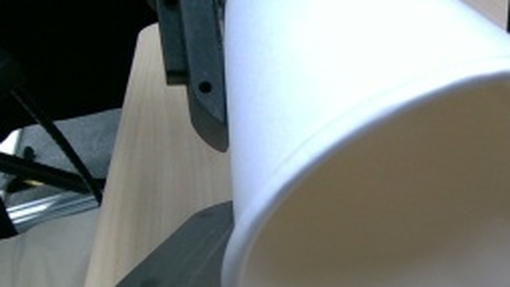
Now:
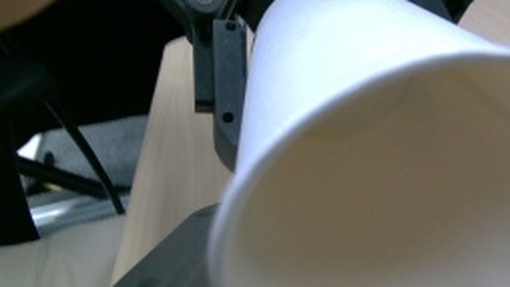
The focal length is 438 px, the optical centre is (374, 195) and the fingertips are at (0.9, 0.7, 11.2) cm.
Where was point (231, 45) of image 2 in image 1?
[201, 6]
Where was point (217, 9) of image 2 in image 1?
out of view
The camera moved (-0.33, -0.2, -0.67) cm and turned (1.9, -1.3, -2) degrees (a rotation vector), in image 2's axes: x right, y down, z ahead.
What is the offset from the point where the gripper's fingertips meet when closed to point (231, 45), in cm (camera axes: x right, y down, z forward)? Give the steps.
In image 1: (201, 6)
Lens distortion: too large to triangulate
Depth by eye: about 12.1 cm
Right of the camera = (x - centre x) * depth / focal length = (231 - 374) * 12.1 / 438 = -4.0 cm
Down from the camera = (y - centre y) * depth / focal length = (45 - 195) * 12.1 / 438 = -4.1 cm
Offset = (right, down, depth) - fingertips = (-4.0, -4.1, 12.1) - (0.9, 0.7, 11.2) = (-4.9, -4.8, 0.9) cm
Is that point where the fingertips would close? no
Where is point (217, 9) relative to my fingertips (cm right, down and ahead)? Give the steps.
In image 1: out of view, so can't triangulate
Depth by eye: about 12.4 cm
Right of the camera = (x - centre x) * depth / focal length = (217 - 374) * 12.4 / 438 = -4.4 cm
Down from the camera = (y - centre y) * depth / focal length = (9 - 195) * 12.4 / 438 = -5.3 cm
Offset = (right, down, depth) - fingertips = (-4.4, -5.3, 12.4) - (0.9, 0.7, 11.2) = (-5.3, -6.0, 1.2) cm
Is that point where the fingertips would close? no
